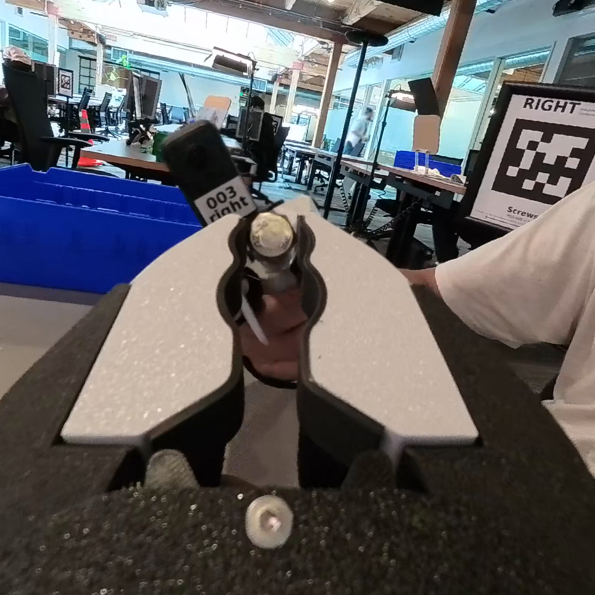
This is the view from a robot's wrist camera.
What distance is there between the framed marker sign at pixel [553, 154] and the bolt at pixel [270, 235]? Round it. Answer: 86 cm
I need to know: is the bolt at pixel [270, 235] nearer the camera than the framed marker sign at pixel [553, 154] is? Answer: yes
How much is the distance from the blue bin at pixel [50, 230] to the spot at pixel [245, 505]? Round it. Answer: 44 cm
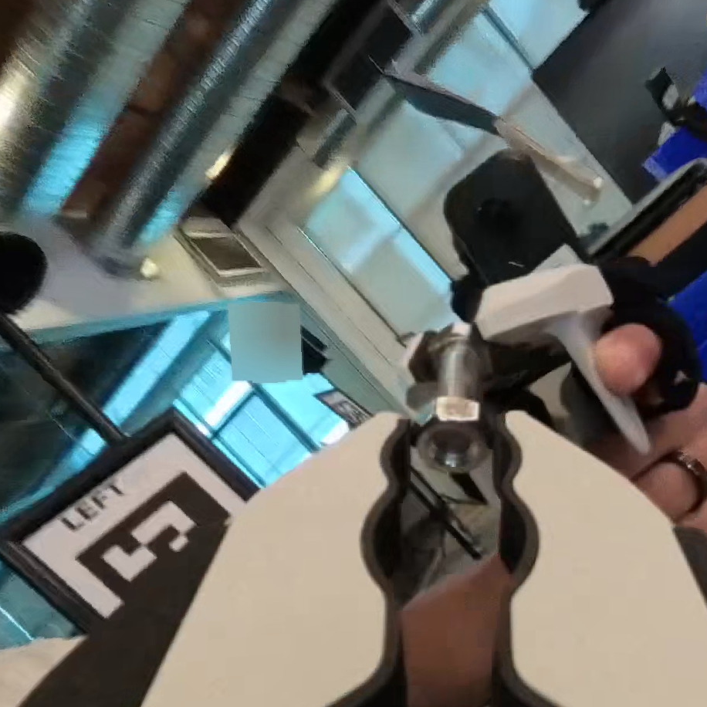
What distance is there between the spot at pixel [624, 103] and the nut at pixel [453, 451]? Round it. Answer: 400 cm
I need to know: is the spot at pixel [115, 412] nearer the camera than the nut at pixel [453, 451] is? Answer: no
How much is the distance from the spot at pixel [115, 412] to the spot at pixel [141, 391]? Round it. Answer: 24 cm
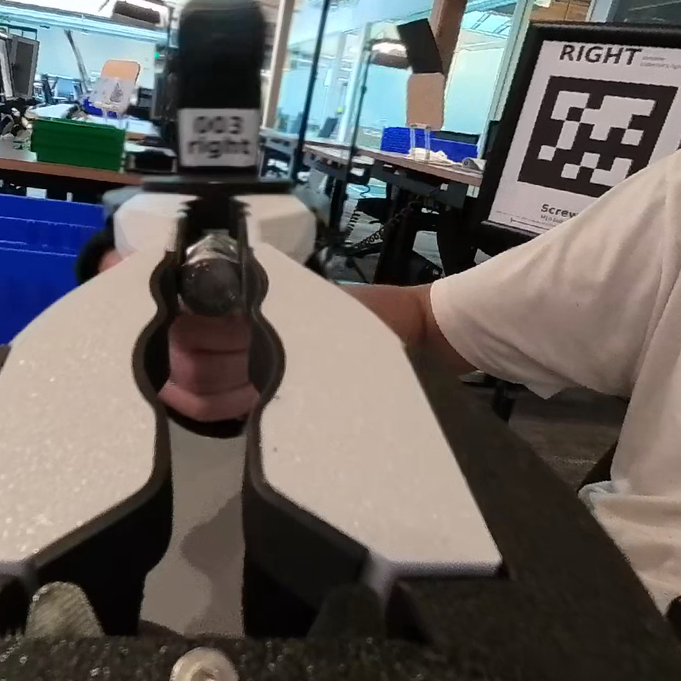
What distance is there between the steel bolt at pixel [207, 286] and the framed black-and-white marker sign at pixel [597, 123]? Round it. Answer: 85 cm
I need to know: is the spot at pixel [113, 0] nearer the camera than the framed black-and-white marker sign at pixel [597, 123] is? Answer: no
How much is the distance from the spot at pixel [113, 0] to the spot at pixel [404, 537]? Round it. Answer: 296 cm
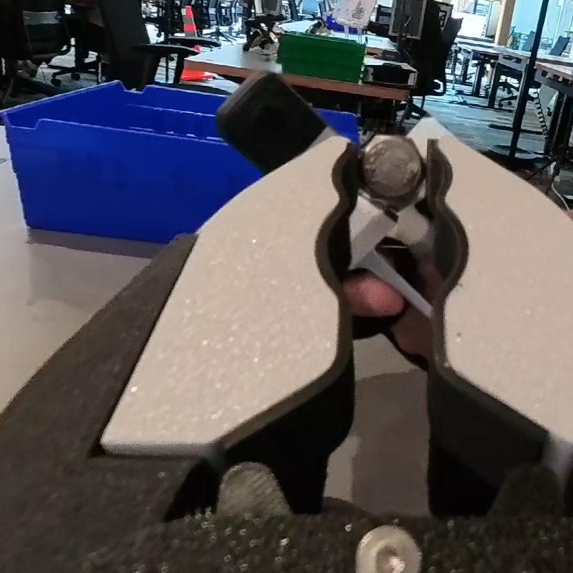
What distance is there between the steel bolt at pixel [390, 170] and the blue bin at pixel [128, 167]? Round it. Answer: 39 cm
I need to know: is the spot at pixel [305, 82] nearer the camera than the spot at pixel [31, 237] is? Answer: no
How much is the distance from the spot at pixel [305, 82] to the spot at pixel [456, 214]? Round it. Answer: 175 cm
